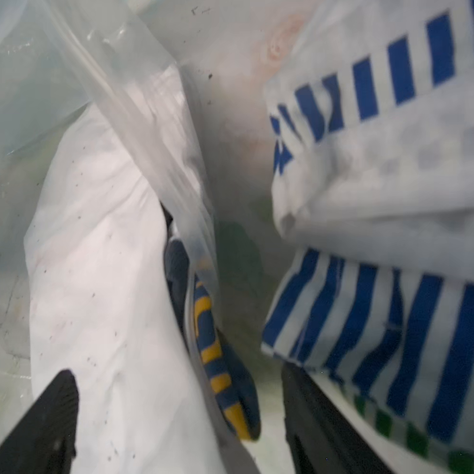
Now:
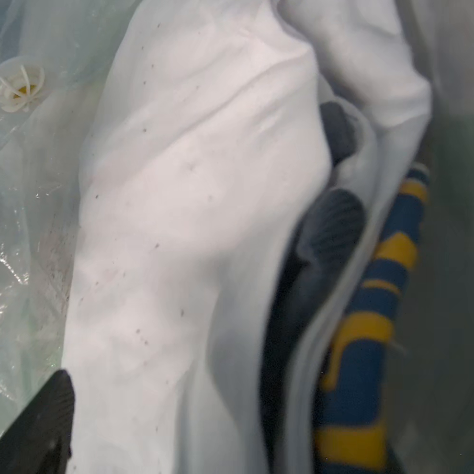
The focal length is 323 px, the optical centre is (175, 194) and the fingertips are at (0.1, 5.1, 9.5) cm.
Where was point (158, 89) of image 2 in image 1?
[86, 189]
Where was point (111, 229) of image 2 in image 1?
[58, 292]
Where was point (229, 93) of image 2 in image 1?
[131, 188]
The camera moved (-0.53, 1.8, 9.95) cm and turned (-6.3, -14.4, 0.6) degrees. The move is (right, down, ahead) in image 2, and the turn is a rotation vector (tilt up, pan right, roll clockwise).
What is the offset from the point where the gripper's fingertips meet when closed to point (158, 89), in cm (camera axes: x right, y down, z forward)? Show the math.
In image 1: (86, 189)
Lens distortion: small, but non-square pixels can throw off triangulation
Depth ≈ 15.9 cm
Right of the camera ≈ -0.8 cm
Down from the camera ≈ -4.8 cm
Offset = (right, down, depth) − fingertips = (-0.8, -4.8, 15.9) − (0.1, 5.1, 9.5) = (-0.9, -9.9, 6.4) cm
Between the fingers? no
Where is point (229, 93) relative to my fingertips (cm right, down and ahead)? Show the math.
In image 1: (131, 188)
Lens distortion: small, but non-square pixels can throw off triangulation
Depth ≈ 12.1 cm
Right of the camera ≈ 2.0 cm
Down from the camera ≈ -3.5 cm
Offset = (right, down, depth) − fingertips = (2.0, -3.5, 12.1) − (0.1, 5.1, 9.5) = (1.9, -8.6, 2.6) cm
Between the fingers? no
